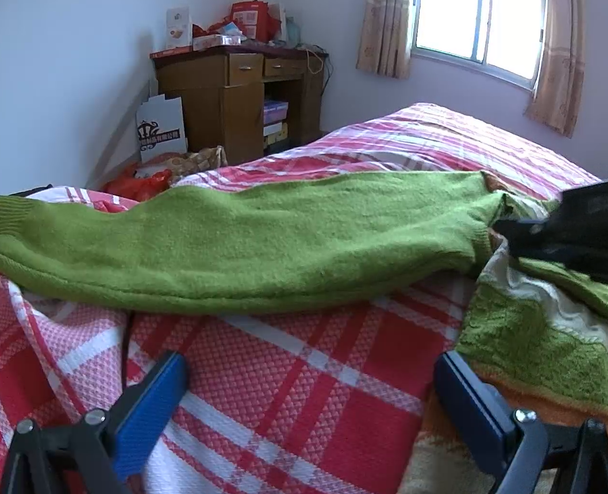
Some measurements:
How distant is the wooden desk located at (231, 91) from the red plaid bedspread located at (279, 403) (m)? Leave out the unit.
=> 1.46
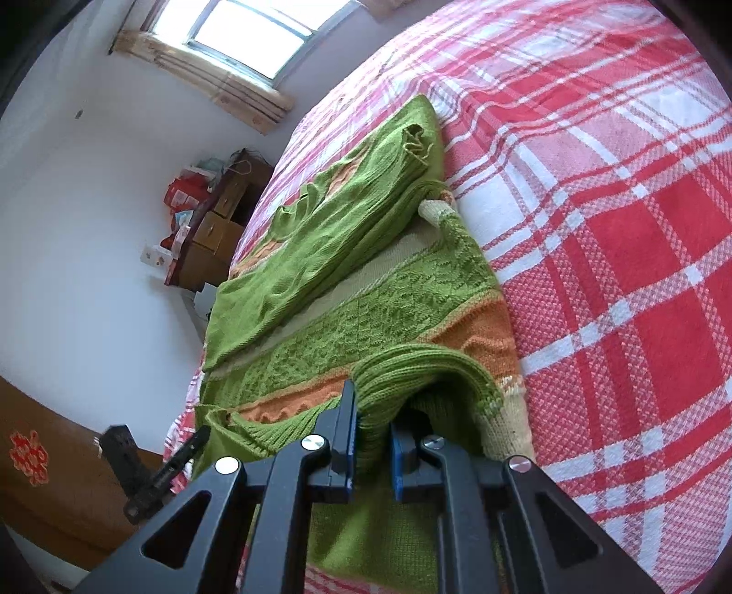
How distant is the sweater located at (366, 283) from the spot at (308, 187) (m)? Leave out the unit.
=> 0.23
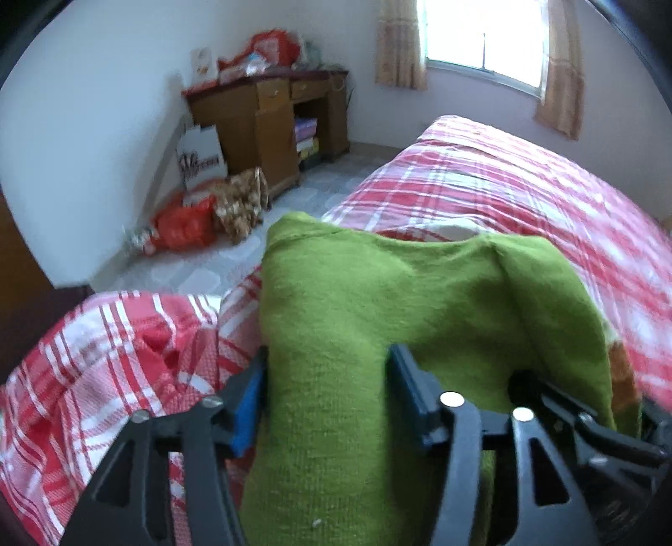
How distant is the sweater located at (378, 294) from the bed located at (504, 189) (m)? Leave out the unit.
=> 0.32
